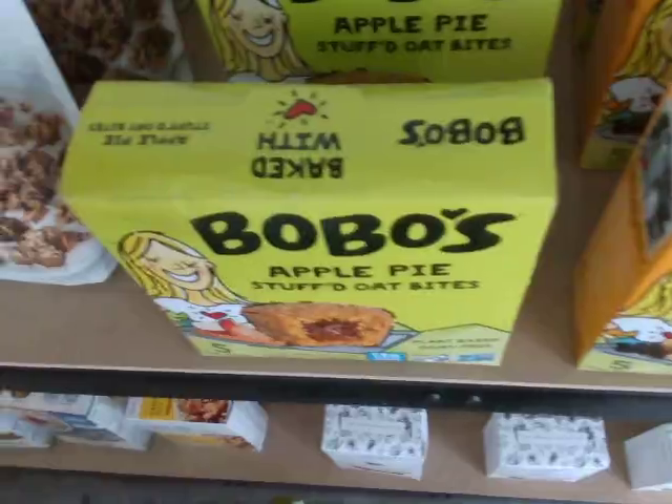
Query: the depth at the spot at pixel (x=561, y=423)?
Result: 0.746m.
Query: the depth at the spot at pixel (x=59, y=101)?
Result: 0.273m.
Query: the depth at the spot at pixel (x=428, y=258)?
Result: 0.220m.
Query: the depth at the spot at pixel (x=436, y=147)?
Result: 0.193m.
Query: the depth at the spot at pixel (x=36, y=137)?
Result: 0.279m.
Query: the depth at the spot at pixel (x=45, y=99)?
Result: 0.269m.
